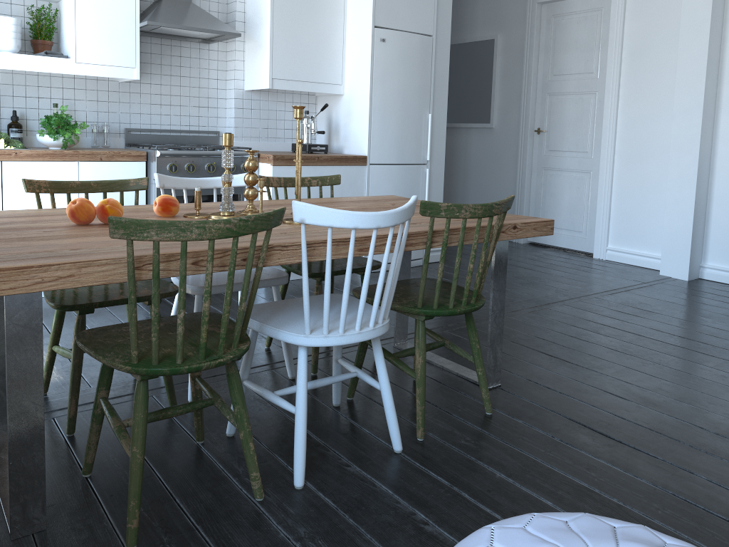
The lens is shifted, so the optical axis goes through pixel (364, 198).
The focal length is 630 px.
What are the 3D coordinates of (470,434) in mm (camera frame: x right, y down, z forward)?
(370, 824, 2195)

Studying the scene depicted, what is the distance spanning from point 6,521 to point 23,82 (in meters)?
3.08

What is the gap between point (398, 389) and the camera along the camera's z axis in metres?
2.55

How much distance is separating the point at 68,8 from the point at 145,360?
2954mm

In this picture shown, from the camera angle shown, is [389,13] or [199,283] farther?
[389,13]

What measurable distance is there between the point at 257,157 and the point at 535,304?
206 centimetres

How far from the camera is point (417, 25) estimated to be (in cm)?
475

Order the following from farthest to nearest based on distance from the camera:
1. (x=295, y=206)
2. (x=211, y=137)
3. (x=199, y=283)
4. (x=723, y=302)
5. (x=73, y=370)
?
(x=211, y=137), (x=723, y=302), (x=199, y=283), (x=73, y=370), (x=295, y=206)

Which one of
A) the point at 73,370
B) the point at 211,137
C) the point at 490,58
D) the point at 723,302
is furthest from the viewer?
the point at 490,58

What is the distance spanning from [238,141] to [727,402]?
3494 millimetres

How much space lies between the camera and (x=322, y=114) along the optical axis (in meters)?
5.06

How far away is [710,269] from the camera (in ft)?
15.9

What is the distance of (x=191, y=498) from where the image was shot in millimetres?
1755

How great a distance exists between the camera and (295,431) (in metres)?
1.84

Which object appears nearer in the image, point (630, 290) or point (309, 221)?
point (309, 221)

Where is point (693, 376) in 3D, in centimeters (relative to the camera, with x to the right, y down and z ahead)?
(148, 80, 282)

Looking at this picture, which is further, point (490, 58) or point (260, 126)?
point (490, 58)

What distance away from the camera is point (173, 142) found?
4552 millimetres

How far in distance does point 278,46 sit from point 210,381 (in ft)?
8.53

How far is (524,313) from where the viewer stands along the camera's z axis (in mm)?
3752

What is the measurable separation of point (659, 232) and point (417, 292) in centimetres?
359

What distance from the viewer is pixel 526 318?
3655 millimetres

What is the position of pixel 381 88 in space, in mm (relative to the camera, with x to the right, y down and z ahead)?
(128, -807, 4596)
